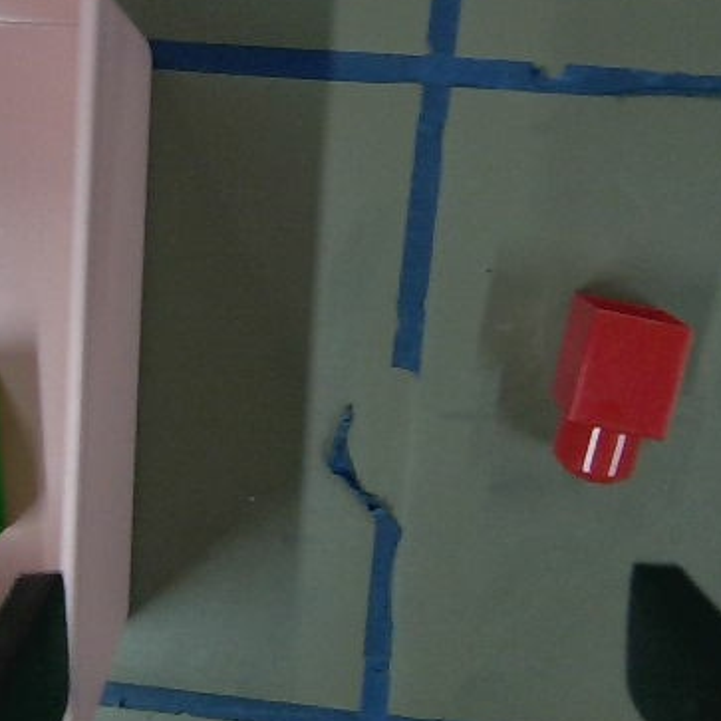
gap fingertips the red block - 0.161m
